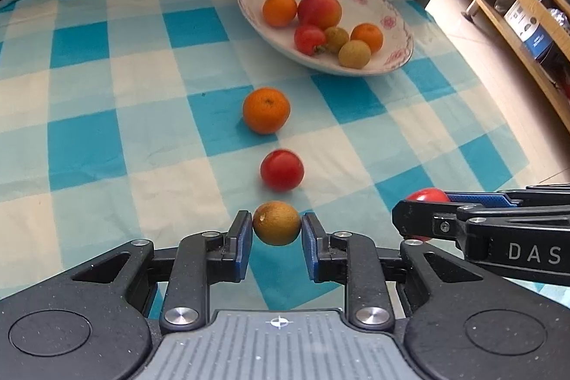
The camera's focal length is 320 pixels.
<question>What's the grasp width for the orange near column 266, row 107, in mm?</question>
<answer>About 34mm.</answer>
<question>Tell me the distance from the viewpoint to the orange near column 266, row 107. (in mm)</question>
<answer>I'd estimate 222mm.</answer>
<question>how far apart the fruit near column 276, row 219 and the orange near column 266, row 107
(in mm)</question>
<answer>~97mm</answer>
